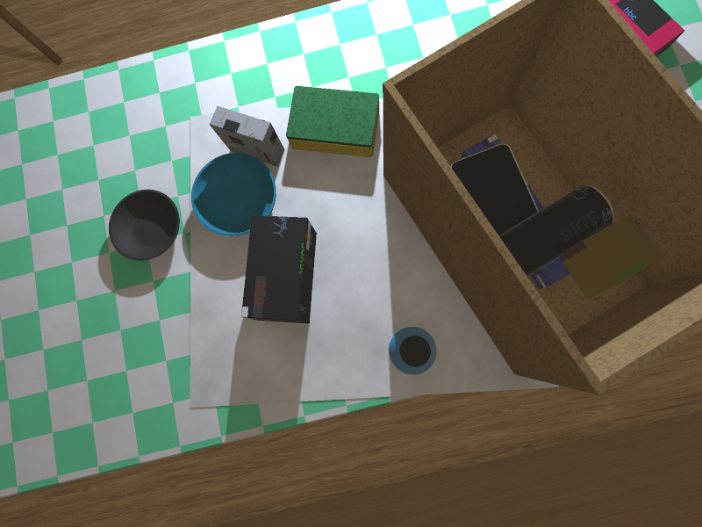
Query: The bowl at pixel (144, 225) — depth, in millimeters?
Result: Approximately 616 millimetres
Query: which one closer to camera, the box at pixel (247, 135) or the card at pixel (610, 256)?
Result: The card
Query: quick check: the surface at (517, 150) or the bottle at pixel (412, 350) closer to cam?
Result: The bottle at pixel (412, 350)
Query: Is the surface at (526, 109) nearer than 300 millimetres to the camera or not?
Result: No
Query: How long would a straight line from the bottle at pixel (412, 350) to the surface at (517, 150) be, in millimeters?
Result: Approximately 320 millimetres
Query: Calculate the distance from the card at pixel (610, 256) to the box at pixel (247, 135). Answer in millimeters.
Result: Approximately 421 millimetres
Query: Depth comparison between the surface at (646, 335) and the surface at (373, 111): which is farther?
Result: The surface at (373, 111)
